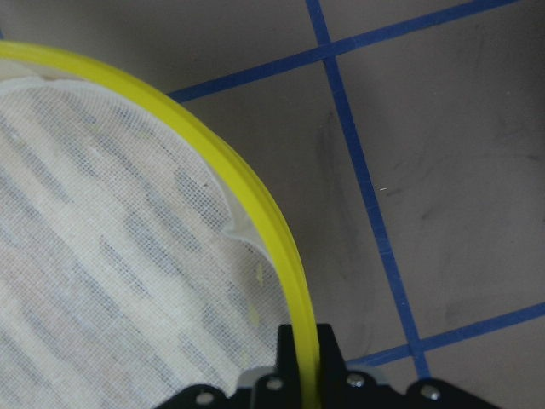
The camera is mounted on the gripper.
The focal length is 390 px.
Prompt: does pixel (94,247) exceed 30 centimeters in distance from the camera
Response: nope

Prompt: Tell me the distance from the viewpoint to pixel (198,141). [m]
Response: It's roughly 0.141 meters from the lens.

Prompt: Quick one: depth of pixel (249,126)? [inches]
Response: Close to 11.8 inches.

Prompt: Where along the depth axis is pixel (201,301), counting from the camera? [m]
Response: About 0.176 meters.

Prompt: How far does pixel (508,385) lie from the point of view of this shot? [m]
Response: Estimated at 0.301 meters.

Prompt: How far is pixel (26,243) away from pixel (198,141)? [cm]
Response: Around 10.1 centimeters.

